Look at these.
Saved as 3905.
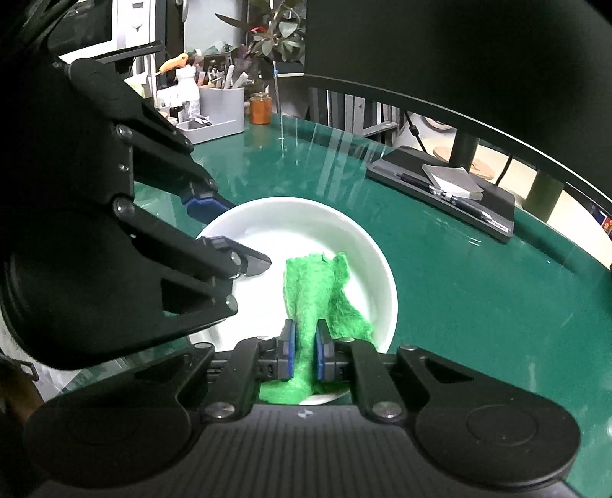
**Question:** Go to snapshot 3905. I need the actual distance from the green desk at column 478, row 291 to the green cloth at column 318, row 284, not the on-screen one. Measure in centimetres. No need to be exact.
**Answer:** 20

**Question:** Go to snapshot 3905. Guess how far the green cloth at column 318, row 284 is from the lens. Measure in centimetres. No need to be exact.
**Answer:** 16

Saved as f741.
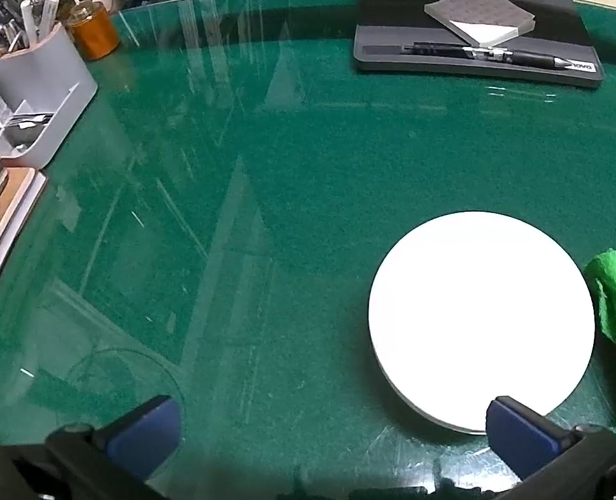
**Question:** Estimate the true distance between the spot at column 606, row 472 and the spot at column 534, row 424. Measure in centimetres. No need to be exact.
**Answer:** 3

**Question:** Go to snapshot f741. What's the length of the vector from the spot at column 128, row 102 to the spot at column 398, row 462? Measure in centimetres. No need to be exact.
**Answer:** 41

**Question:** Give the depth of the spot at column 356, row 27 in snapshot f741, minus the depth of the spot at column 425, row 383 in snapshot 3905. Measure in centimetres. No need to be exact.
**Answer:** 38

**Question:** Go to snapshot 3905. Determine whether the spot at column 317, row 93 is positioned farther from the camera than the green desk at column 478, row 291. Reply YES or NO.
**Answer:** YES

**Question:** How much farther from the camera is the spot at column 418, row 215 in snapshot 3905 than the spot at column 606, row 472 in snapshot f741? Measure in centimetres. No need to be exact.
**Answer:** 28

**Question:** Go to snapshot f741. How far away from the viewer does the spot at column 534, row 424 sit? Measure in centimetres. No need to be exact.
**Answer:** 10

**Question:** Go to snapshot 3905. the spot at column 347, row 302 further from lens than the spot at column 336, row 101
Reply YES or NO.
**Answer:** NO

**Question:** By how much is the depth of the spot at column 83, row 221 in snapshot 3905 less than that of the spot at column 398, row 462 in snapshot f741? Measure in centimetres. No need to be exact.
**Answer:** 18

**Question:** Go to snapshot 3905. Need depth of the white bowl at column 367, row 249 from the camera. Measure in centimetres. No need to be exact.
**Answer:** 16

